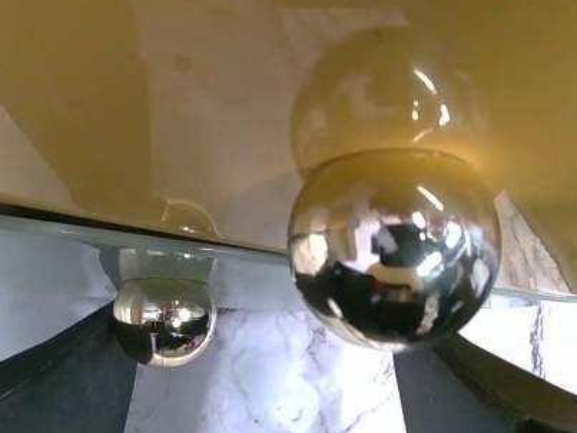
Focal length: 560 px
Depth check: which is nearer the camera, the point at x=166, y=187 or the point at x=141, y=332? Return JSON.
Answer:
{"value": "point at x=166, y=187"}
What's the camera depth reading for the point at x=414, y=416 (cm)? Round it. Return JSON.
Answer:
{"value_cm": 12}
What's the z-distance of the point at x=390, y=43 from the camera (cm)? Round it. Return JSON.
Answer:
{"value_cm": 6}
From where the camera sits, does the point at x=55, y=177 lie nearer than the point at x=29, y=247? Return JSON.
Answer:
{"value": true}
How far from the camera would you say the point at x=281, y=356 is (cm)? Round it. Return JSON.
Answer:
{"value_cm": 20}
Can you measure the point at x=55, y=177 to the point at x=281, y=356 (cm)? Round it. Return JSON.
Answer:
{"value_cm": 13}
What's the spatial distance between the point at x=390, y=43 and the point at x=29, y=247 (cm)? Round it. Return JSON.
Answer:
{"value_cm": 10}
